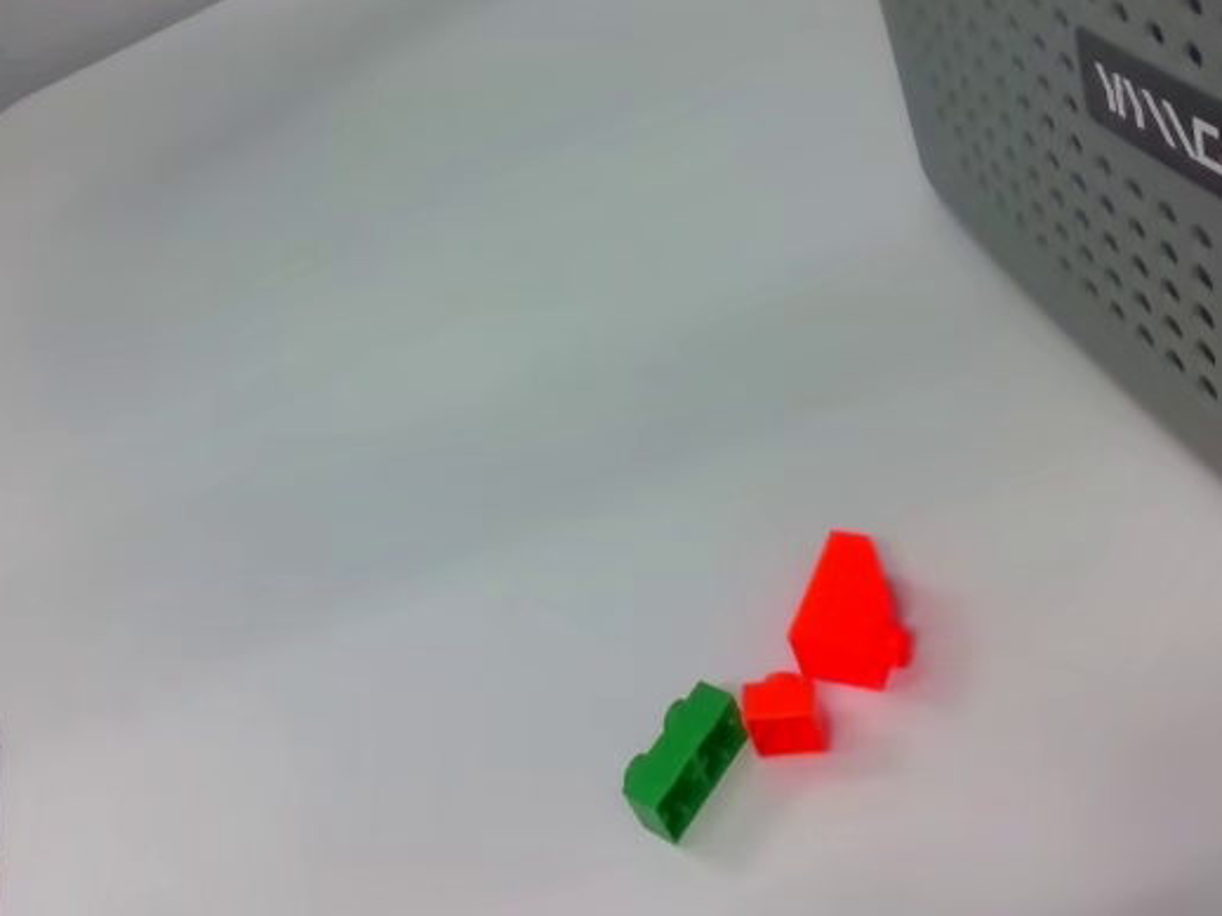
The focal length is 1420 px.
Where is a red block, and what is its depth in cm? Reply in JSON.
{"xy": [846, 634], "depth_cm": 30.9}
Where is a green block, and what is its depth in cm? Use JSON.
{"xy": [667, 782], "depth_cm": 29.9}
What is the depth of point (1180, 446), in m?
0.326
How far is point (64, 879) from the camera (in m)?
0.361
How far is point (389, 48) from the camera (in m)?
0.624
